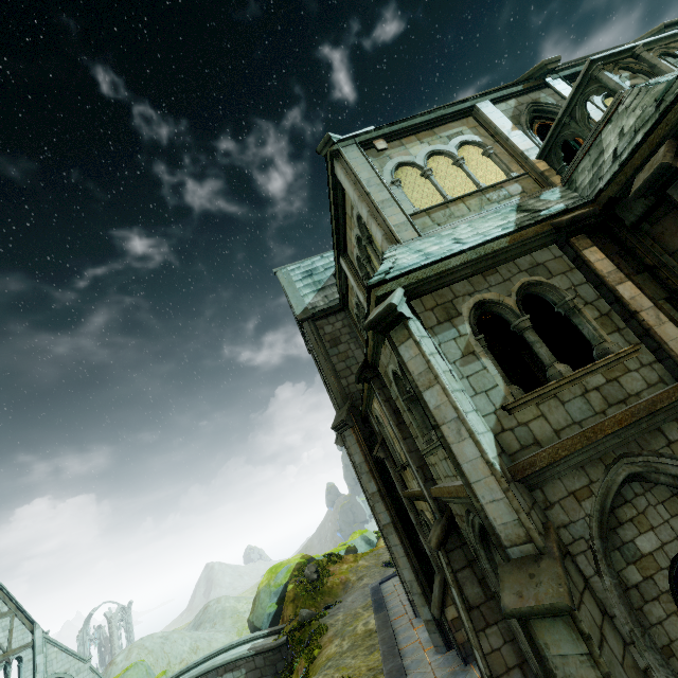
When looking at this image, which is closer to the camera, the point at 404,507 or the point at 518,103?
the point at 518,103

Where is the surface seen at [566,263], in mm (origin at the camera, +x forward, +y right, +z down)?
(6508, 4362, -1454)

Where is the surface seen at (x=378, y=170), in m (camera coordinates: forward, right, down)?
(9.34, 1.09, -4.66)

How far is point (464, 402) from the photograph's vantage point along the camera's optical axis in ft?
17.1

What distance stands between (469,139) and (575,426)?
8372 mm

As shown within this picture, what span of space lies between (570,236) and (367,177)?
506cm

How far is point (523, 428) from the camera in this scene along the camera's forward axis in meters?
5.23

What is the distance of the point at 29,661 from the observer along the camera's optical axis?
23.7 meters

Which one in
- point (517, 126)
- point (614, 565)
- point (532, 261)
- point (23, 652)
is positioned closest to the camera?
point (614, 565)

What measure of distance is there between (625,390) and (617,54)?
7.07m

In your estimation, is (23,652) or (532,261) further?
(23,652)

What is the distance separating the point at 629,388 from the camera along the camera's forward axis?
543 cm

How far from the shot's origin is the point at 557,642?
384 centimetres

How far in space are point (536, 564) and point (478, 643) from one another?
390cm

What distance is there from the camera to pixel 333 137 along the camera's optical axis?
9.48 m

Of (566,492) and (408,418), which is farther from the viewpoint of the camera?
(408,418)

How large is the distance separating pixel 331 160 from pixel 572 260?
267 inches

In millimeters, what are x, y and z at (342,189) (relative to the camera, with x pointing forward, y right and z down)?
(10516, 115, -4650)

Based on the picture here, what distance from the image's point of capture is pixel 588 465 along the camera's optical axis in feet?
16.3

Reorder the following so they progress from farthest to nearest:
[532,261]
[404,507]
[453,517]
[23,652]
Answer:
[23,652]
[404,507]
[453,517]
[532,261]

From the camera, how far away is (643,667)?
402 cm

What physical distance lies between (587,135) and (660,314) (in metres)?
4.64

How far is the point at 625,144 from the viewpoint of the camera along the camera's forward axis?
238 inches
